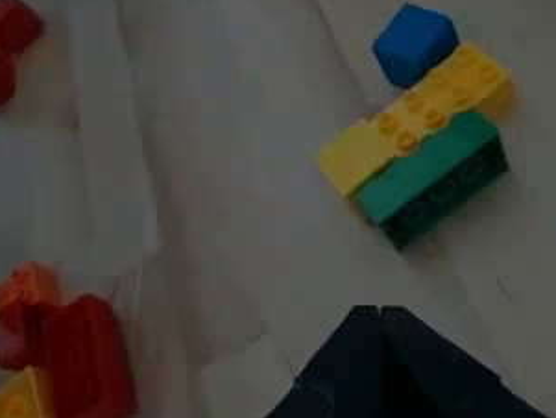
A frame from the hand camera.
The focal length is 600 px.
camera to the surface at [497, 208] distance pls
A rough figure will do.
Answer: The z-distance from the camera to the surface at [497, 208] is 260 mm.
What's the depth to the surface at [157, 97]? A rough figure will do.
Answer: Seen from the camera, the surface at [157, 97] lies at a depth of 408 mm.
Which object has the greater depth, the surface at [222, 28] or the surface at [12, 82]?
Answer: Of the two, the surface at [222, 28] and the surface at [12, 82], the farther is the surface at [12, 82].
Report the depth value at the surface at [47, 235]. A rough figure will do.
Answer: The depth of the surface at [47, 235] is 397 mm.
